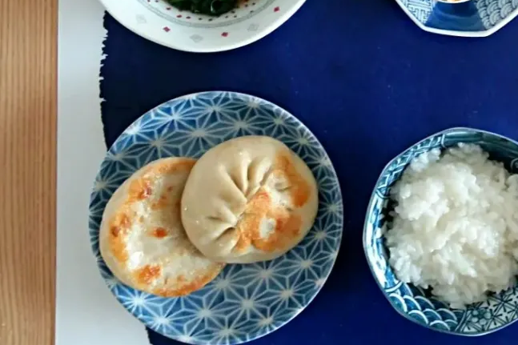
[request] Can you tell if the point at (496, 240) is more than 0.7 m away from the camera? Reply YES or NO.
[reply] NO
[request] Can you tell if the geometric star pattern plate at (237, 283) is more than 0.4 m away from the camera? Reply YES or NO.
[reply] YES
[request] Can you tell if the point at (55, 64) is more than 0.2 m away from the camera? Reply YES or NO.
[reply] YES
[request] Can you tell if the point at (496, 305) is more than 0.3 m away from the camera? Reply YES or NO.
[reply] YES
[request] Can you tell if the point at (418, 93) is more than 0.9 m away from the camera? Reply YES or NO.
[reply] NO
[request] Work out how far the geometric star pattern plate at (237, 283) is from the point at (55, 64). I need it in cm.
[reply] 15.6 cm
